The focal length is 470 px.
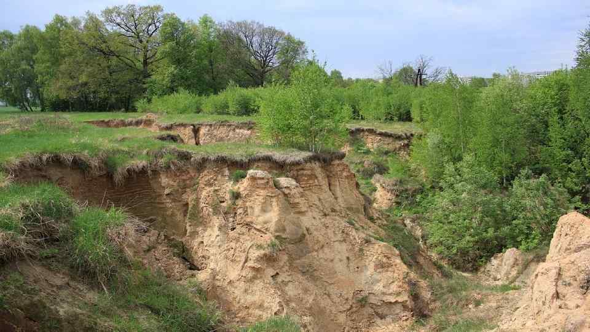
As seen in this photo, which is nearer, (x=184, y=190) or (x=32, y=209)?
(x=32, y=209)

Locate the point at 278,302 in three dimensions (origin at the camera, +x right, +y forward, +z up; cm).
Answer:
(-37, 1072, -310)

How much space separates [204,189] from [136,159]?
1.92 meters

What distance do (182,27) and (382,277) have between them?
33012 millimetres

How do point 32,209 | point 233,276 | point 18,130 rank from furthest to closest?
point 18,130
point 233,276
point 32,209

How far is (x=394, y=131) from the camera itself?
1189 inches

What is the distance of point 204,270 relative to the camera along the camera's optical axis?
11.5m

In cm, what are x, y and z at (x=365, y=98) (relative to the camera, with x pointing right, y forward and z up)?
(545, 3628, 517)

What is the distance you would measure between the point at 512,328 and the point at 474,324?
1.52 metres

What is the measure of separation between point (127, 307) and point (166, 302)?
971 mm

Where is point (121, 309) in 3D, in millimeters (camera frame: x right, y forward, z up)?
(-2940, 8031, -2439)

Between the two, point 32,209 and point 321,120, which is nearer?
point 32,209

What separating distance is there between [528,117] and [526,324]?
46.7ft

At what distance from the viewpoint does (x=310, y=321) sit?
10.8 meters

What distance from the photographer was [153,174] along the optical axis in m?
12.4

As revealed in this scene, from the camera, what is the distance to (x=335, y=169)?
14977mm

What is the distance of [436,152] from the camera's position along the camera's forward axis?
78.2 ft

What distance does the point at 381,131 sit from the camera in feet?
100

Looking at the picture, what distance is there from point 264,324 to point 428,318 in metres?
4.69

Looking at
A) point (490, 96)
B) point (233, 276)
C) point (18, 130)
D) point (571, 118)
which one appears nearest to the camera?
point (233, 276)

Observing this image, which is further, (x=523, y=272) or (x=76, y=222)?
(x=523, y=272)

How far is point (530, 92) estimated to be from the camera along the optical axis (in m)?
21.9

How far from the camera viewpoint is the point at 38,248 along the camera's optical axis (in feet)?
26.2
